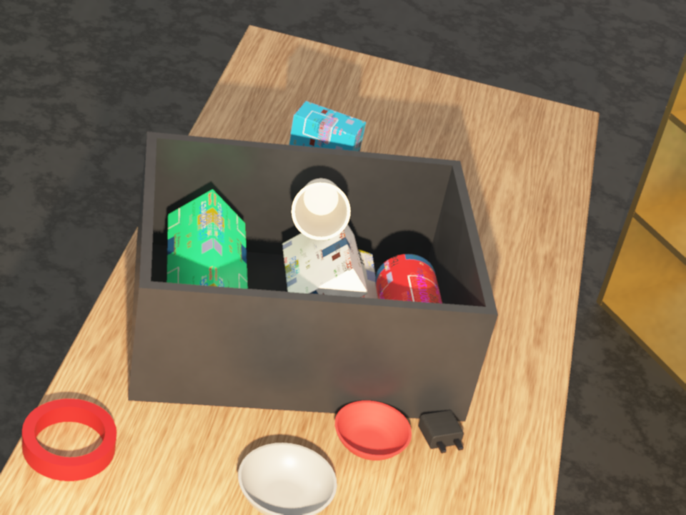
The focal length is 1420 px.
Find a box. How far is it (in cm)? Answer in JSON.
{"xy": [324, 265], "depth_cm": 165.3}
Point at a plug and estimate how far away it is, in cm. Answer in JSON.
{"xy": [441, 430], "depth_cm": 165.1}
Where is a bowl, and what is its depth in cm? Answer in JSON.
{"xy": [372, 430], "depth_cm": 165.8}
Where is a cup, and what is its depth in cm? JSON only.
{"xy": [321, 209], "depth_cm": 178.8}
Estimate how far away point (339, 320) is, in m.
1.584
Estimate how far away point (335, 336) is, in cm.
159.8
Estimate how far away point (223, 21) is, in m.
3.682
